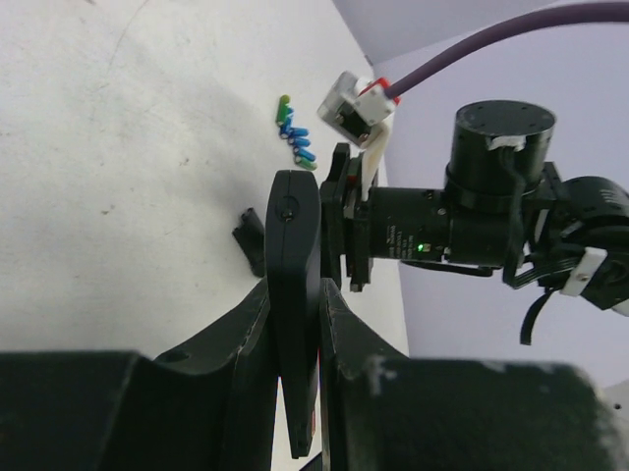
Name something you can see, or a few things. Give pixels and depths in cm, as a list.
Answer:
- remote control [295, 285]: 9.0 cm

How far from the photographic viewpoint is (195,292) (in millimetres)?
276

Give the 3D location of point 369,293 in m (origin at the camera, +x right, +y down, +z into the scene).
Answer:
(0.092, 0.088, 0.630)

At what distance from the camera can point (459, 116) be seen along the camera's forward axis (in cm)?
23.3

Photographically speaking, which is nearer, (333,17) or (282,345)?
(282,345)

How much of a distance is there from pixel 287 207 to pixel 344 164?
204 millimetres

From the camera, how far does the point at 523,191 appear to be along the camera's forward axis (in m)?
0.241

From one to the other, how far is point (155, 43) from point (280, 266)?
263 mm

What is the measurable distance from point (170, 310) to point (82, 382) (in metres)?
0.235

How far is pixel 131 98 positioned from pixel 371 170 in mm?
167

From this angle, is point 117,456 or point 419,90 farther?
point 419,90

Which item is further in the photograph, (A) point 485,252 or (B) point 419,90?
(B) point 419,90

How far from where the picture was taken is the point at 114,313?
0.216 m

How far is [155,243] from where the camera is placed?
0.821ft

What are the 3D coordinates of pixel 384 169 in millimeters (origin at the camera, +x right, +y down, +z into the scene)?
(165, -162, 884)

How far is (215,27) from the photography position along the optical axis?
350 millimetres

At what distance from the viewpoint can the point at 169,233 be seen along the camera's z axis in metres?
0.262

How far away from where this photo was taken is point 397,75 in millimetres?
924
